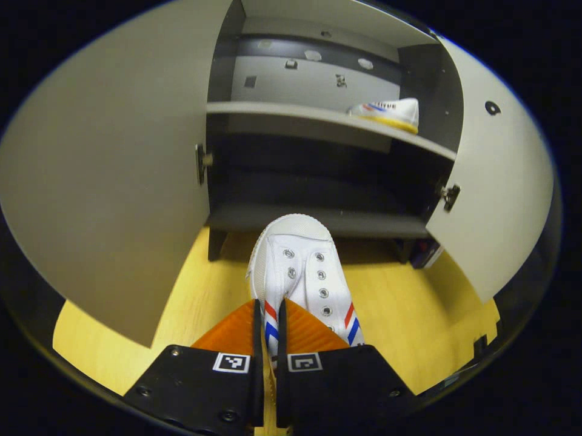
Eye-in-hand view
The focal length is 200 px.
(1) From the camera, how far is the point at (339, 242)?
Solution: 42.8 centimetres or so.
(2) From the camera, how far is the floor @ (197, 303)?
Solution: 25.9 centimetres or so.
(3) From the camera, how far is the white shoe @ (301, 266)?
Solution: 16.9 centimetres or so.
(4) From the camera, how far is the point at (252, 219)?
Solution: 28.4 centimetres or so.
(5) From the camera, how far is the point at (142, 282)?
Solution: 11.0 centimetres or so.
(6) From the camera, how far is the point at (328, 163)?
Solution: 49.9 centimetres or so.
